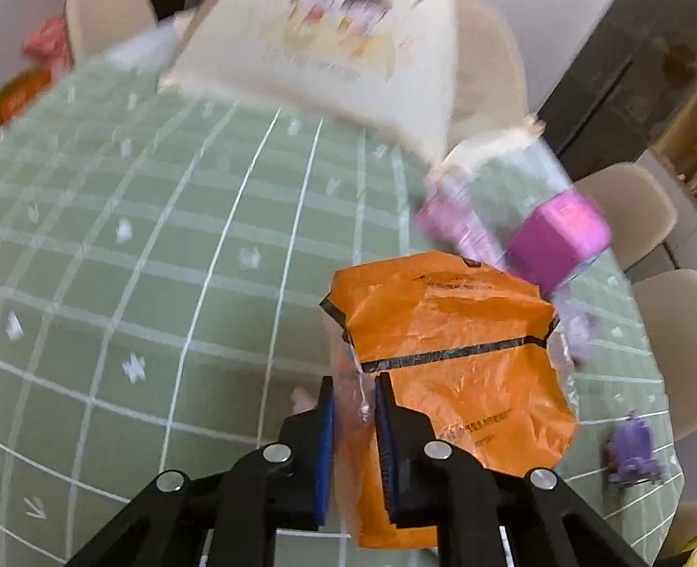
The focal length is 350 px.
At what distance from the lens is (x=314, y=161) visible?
0.307 m

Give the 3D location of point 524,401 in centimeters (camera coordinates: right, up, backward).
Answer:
(7.9, -5.2, -13.4)

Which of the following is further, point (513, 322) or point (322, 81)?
point (322, 81)

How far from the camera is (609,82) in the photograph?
106.2 centimetres

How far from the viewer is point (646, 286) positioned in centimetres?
62.7

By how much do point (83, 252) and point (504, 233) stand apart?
1.268 feet

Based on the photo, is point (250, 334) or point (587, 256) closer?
point (250, 334)

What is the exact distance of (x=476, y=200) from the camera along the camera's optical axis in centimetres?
36.5

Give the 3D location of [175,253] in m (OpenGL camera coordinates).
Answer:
(-0.114, 0.021, -0.208)

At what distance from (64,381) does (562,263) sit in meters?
0.390

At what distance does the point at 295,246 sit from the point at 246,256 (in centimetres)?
3.7

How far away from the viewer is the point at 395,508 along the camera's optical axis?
0.062 m

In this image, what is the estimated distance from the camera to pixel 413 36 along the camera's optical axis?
1.041 ft

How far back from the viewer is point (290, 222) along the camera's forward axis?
25.4cm

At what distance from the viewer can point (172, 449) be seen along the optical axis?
14.3 centimetres

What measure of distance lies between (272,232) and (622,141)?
155.3cm

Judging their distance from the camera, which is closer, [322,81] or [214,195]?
[214,195]

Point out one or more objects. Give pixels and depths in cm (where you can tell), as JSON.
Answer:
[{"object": "mesh food cover", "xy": [349, 53]}, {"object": "small purple toy", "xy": [633, 451]}, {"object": "purple toy case", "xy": [561, 241], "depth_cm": 27.1}, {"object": "orange bag", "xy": [454, 361], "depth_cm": 13.3}, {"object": "pink wrapper", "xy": [458, 227], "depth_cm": 28.1}]
